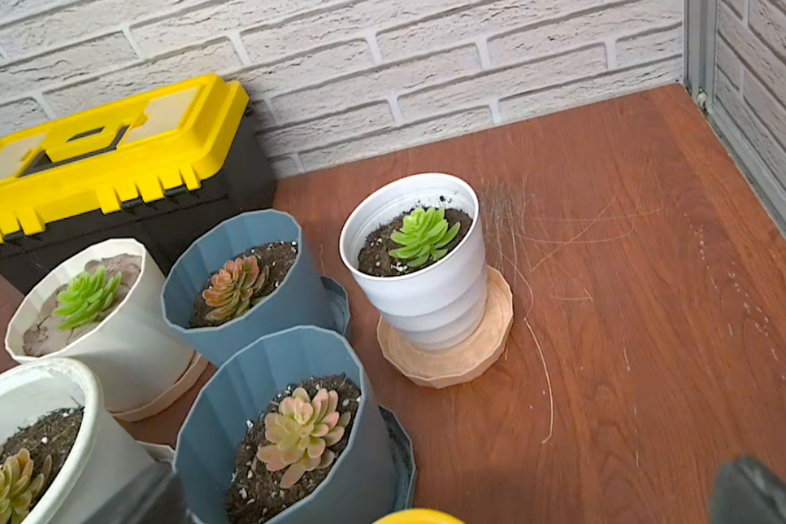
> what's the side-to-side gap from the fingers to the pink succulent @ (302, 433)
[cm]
10.9 left
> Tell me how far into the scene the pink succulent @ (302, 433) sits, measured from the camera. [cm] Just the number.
38.7
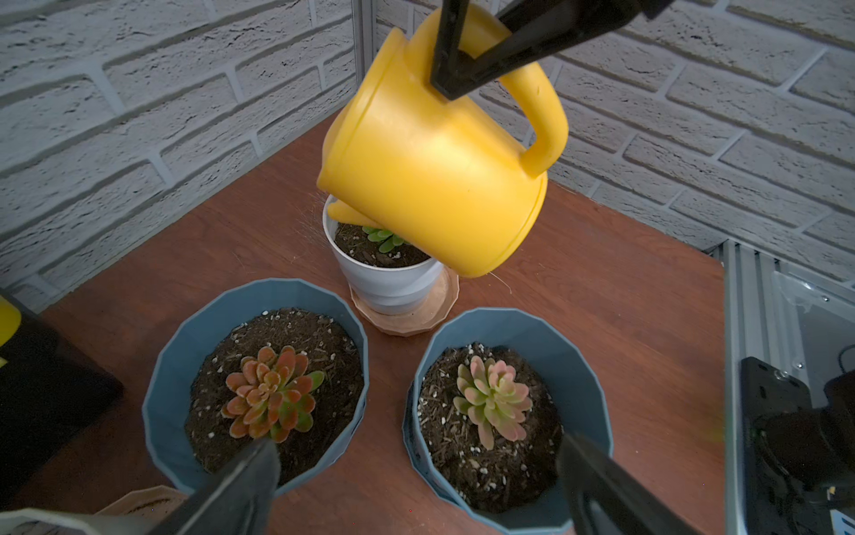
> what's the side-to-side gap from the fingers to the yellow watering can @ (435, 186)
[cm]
0.8 right
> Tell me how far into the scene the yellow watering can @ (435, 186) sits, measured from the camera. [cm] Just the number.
16.4
